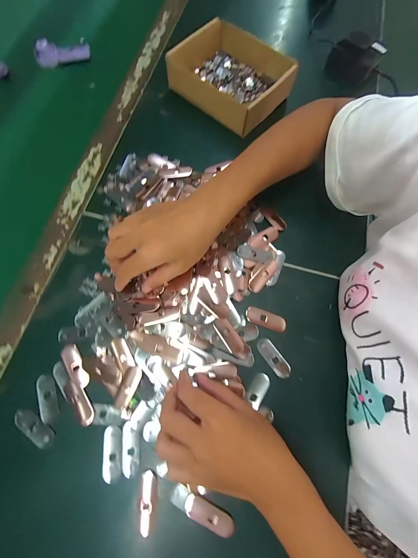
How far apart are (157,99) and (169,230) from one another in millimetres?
307

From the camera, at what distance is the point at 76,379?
0.954 ft

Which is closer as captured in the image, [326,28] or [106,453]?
[106,453]

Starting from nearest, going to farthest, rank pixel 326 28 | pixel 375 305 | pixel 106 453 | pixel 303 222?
pixel 375 305 → pixel 106 453 → pixel 303 222 → pixel 326 28

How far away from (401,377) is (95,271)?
34.6cm

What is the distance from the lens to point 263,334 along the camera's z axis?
1.030 ft

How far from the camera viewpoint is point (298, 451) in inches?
10.88

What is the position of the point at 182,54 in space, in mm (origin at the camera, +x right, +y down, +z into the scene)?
(-43, -369, 421)

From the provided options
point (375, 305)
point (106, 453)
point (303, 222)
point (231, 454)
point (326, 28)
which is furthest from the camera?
point (326, 28)

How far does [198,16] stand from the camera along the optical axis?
962 mm

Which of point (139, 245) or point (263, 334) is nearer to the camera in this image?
point (139, 245)

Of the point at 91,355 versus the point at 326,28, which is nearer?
the point at 91,355

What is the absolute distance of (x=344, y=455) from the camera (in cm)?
27.9

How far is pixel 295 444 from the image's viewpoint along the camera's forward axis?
0.916 feet

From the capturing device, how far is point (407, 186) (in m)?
0.246

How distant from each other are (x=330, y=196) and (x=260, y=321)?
194 millimetres

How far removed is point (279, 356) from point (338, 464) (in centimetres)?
12.4

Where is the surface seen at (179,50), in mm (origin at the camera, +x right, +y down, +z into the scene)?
(-48, -371, 415)

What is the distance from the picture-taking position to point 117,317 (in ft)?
1.012

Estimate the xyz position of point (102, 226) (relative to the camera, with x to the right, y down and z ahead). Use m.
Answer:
(-0.149, -0.074, 0.359)

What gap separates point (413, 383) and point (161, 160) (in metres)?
0.397

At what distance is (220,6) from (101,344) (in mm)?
1270

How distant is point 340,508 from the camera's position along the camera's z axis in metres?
0.249
